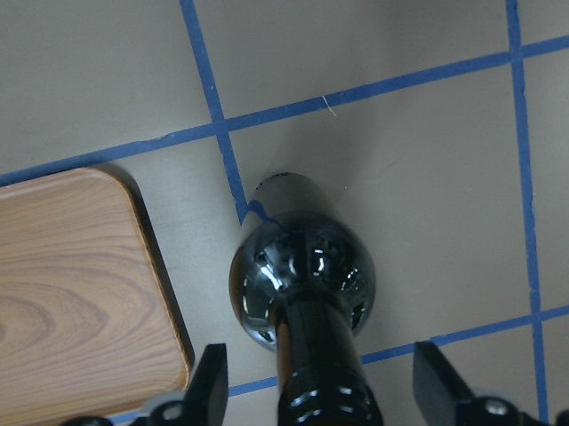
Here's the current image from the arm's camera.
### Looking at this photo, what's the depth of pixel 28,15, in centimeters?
30.2

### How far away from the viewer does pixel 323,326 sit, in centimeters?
14.2

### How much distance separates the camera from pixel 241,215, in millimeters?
349

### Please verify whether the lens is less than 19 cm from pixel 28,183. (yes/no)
no

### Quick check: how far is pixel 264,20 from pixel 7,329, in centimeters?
34.2

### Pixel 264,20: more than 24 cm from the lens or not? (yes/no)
yes

